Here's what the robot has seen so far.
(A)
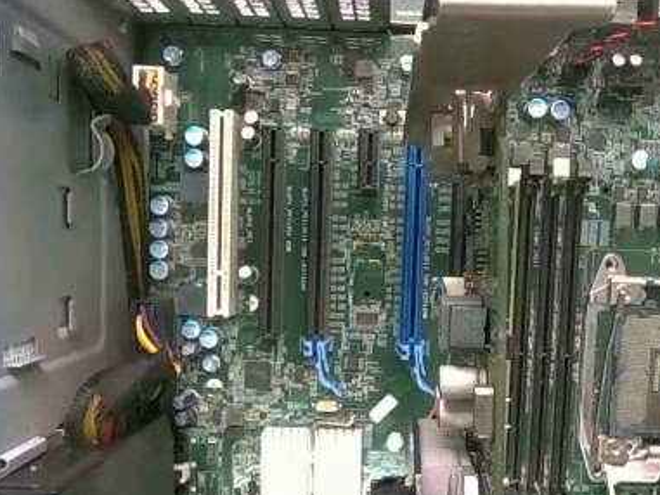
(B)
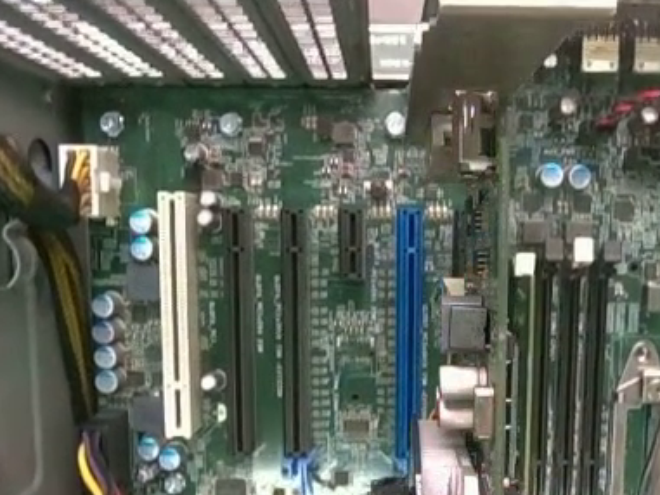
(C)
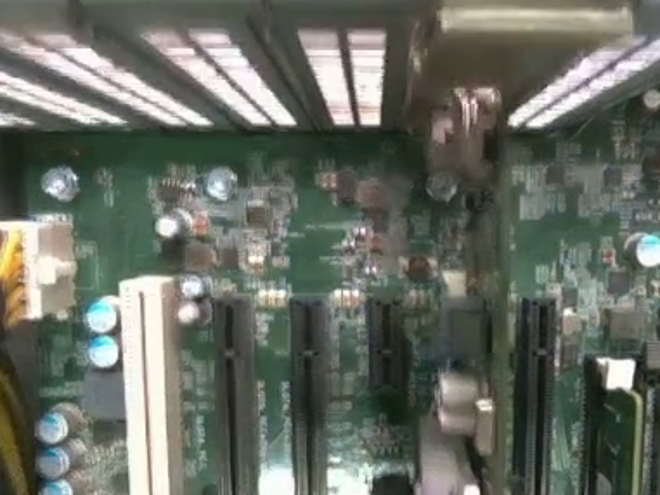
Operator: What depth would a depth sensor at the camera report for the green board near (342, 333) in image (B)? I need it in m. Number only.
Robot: 0.249
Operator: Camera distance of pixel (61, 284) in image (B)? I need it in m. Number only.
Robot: 0.239
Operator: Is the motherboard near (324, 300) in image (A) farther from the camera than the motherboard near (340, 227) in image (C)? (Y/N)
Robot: Y
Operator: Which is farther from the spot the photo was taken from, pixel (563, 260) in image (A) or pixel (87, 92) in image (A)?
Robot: pixel (563, 260) in image (A)
